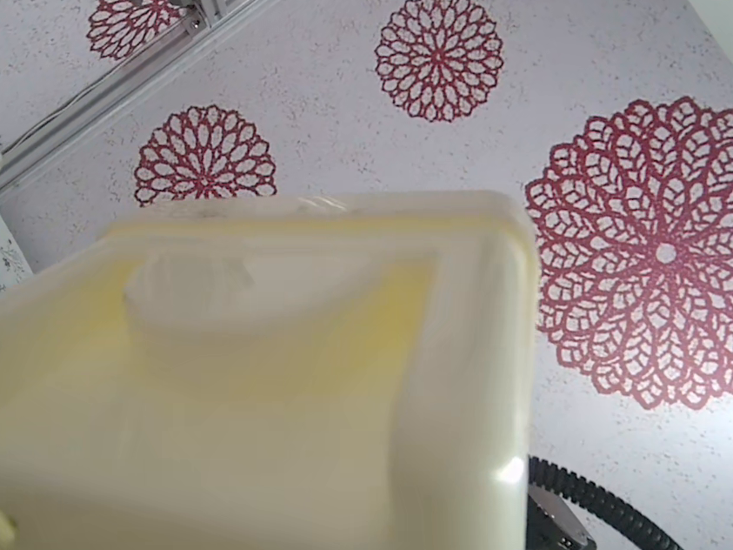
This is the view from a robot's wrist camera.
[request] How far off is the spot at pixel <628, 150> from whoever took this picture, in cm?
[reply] 87.0 cm
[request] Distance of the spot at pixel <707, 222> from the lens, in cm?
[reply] 88.2 cm
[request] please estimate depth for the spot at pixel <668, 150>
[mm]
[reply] 875 mm
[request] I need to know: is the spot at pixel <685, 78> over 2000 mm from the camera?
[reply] nope
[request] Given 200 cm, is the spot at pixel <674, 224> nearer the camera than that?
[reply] yep
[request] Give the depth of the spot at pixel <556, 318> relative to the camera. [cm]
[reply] 86.5 cm
